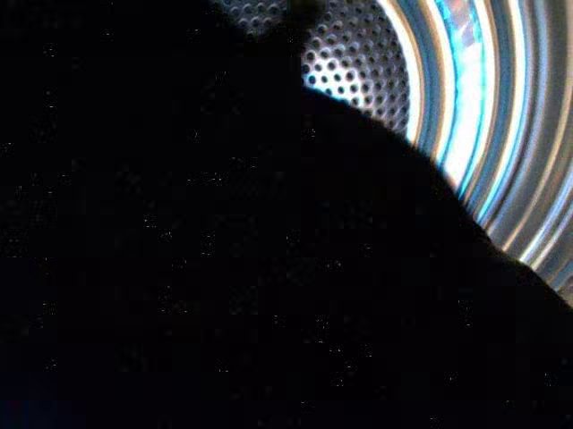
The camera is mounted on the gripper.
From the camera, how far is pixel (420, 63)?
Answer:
Approx. 36.0 centimeters
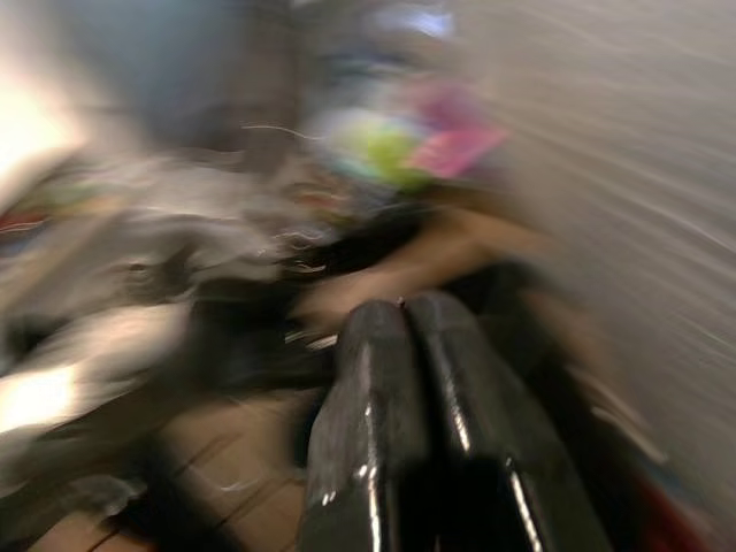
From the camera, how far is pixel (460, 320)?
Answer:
Approx. 7.8 centimeters
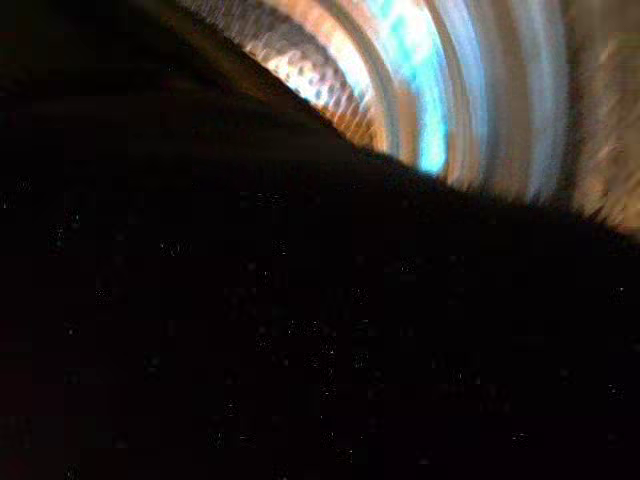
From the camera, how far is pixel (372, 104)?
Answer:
Approx. 42.6 centimeters
